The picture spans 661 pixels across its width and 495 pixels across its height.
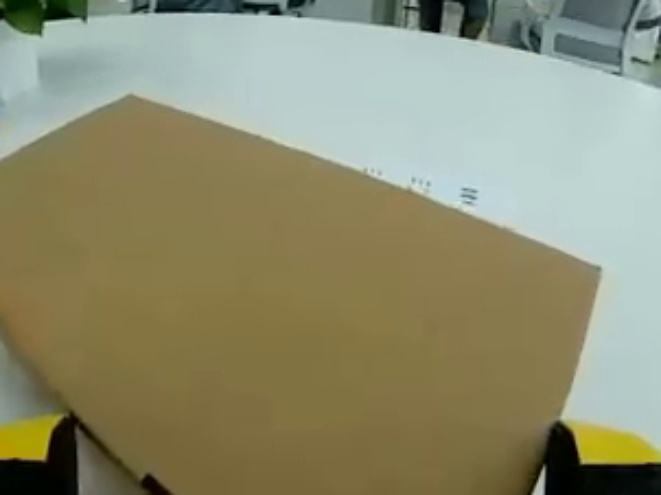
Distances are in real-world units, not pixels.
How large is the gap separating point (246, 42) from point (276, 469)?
2.489 feet

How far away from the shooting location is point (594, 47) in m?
1.823

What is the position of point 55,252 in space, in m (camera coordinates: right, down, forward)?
(-0.105, 0.003, 0.155)

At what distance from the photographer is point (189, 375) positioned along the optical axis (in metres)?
0.117

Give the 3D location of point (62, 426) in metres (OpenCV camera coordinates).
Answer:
(-0.063, 0.044, 0.092)

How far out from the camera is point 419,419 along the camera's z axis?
4.26 inches

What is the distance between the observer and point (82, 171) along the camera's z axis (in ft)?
0.651

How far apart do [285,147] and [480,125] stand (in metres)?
0.342

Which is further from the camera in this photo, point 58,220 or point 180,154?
point 180,154

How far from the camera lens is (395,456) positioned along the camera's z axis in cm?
10.1

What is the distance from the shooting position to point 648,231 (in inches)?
13.39

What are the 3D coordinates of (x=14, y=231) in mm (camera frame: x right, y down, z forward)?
(-136, -5, 165)

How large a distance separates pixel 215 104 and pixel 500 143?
1.043 feet

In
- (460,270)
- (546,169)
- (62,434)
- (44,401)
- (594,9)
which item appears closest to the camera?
(62,434)

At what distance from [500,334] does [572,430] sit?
39 mm

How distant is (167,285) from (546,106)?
22.40 inches

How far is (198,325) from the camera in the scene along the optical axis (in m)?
0.131

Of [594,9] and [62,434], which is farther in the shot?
[594,9]

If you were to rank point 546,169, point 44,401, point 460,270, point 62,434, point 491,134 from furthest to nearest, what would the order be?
point 491,134 → point 546,169 → point 44,401 → point 460,270 → point 62,434

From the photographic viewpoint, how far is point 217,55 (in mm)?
657

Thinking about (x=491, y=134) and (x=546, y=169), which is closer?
(x=546, y=169)

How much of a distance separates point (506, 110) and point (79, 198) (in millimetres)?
497

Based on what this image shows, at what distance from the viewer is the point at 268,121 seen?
0.464 m
